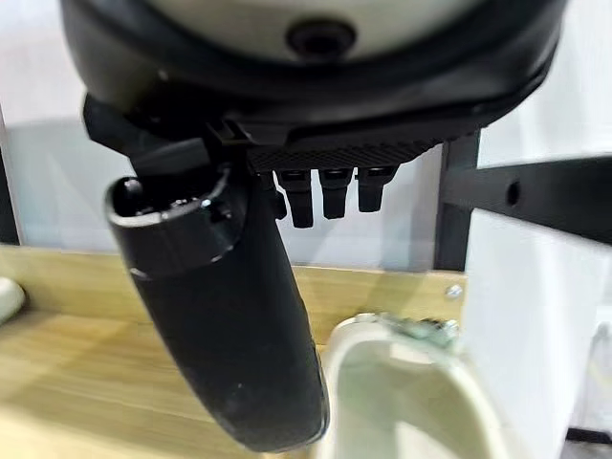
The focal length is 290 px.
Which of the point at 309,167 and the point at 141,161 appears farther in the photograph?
the point at 309,167

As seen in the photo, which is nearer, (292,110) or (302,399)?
(292,110)

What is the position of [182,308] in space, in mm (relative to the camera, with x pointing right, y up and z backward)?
(-26, -15, -62)

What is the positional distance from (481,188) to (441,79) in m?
0.117

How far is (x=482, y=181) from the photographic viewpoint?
14.1 cm

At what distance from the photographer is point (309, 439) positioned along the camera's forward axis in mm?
92

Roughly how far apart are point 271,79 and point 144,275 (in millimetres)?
43

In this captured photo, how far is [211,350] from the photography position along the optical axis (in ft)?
0.223

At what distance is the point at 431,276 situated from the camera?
9.30 inches

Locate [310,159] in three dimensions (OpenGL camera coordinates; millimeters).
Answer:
(2, 21, -75)

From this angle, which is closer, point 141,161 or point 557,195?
point 141,161

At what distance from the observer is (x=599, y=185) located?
6.7 cm

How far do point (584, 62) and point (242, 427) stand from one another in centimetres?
33.6

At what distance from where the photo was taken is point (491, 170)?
0.133m

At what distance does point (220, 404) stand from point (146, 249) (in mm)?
45

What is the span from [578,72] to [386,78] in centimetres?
29.2

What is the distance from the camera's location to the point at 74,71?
324 mm

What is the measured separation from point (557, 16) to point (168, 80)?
0.062 metres

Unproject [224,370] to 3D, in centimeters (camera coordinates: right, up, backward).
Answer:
(-2.0, -3.2, -7.1)

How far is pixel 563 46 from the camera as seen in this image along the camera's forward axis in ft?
0.727

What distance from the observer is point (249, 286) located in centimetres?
6.5
